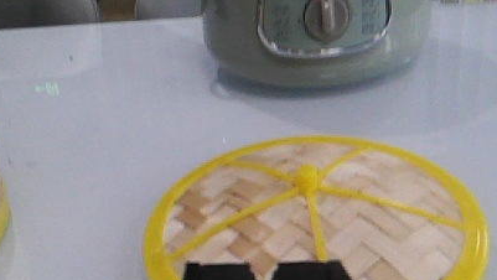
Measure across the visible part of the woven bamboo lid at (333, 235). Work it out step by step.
Real size ~ 21.4 cm
Endpoints: (155, 209), (486, 258)
Size in pixels = sqrt((486 - 155)**2 + (258 - 209)**2) = 335 px
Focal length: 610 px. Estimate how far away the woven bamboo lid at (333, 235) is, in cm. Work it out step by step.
Depth = focal length * real size / size in pixels = 610 * 21.4 / 335 = 39.0 cm
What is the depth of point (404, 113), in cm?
56.5
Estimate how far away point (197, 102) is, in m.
0.625
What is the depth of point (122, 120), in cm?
60.2
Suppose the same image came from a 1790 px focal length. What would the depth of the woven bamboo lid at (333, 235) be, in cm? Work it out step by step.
Depth = focal length * real size / size in pixels = 1790 * 21.4 / 335 = 114.3 cm
